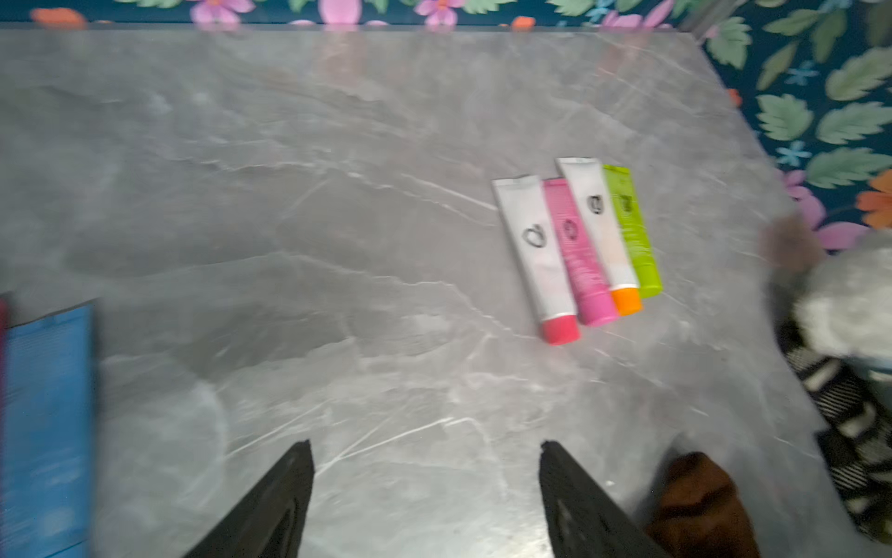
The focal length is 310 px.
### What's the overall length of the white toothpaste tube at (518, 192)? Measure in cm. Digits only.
16.1

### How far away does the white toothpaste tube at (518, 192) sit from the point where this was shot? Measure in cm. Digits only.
31.5

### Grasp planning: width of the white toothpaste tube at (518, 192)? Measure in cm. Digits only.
3.6

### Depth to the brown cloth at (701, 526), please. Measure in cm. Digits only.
23.9

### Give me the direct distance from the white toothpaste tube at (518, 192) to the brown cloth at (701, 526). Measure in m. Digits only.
0.296

